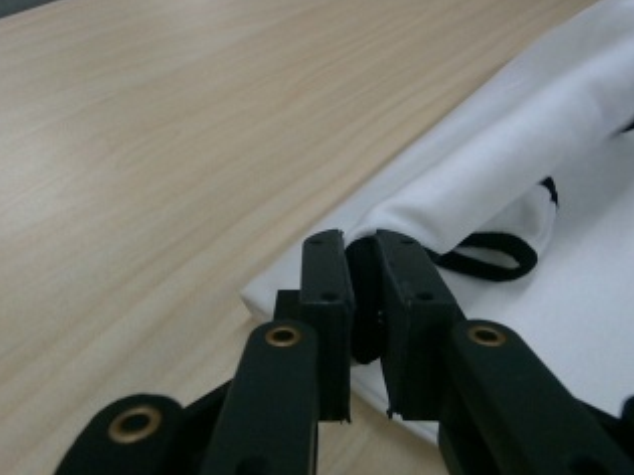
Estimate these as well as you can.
Hey, which is nearer the camera, the spot at pixel (377, 53) or the spot at pixel (121, 176)? spot at pixel (121, 176)
Hey, which is nearer the camera, the spot at pixel (232, 347) or the spot at pixel (188, 194)? spot at pixel (232, 347)
Hey, which is nearer the camera, the spot at pixel (592, 190) or the spot at pixel (1, 355)? spot at pixel (1, 355)
